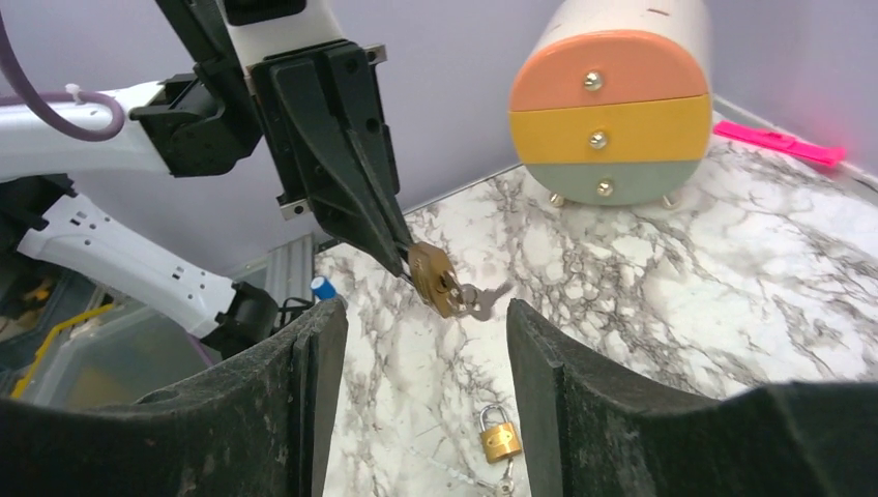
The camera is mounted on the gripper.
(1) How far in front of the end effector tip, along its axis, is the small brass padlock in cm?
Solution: 5.9 centimeters
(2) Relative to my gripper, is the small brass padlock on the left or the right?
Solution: right
